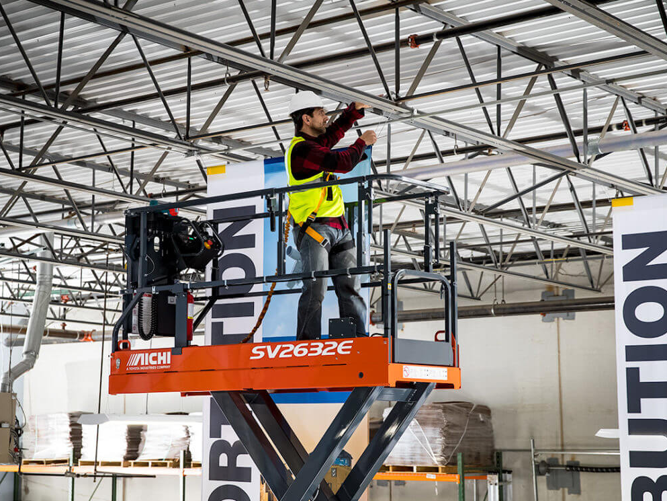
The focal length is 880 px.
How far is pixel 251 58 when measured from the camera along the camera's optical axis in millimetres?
8517

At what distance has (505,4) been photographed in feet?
32.6

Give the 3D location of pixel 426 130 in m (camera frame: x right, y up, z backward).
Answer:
(1.46, 1.89, -13.87)

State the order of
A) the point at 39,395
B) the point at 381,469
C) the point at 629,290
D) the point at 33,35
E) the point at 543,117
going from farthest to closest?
the point at 39,395, the point at 381,469, the point at 543,117, the point at 33,35, the point at 629,290

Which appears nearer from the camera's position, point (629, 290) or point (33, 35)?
point (629, 290)

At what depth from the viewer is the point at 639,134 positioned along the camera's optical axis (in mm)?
12008

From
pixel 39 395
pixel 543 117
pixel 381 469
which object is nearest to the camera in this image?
pixel 543 117

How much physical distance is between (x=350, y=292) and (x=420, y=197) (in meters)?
0.88

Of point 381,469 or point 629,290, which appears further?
point 381,469

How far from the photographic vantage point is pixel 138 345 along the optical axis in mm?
28575

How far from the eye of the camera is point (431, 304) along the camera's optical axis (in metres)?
25.3

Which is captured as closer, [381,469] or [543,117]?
[543,117]

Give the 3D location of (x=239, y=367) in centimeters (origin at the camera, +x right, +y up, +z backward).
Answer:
(-67, -84, -630)

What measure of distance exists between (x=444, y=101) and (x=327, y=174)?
6456 millimetres

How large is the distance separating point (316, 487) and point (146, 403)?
63.8ft

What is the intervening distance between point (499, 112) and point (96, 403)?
69.9 feet

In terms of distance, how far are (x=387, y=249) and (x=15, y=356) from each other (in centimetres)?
2805

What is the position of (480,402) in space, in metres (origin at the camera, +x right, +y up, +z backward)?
(3.91, -4.03, -23.32)

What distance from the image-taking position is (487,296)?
24.6 m

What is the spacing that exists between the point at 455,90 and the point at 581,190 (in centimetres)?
819

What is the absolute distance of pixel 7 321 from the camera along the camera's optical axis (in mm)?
30866

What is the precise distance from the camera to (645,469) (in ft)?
28.5

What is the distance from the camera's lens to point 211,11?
10.1m
